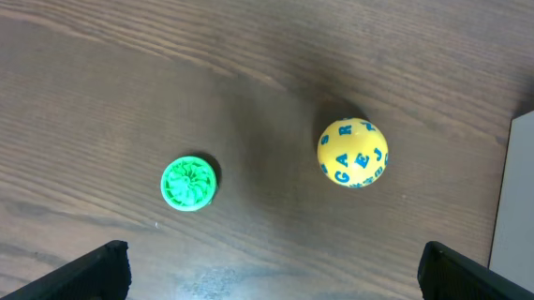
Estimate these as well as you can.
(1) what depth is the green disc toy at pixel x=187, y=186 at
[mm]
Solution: Roughly 286 millimeters.
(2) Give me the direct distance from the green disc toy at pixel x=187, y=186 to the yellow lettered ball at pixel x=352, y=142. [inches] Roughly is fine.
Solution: Roughly 6 inches.
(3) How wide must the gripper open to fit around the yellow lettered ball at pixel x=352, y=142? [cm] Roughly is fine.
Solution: Roughly 6 centimeters.
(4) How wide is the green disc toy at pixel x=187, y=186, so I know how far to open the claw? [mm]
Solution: Roughly 53 millimeters.
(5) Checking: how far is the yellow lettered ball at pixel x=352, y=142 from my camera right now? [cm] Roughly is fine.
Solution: Roughly 26 centimeters.
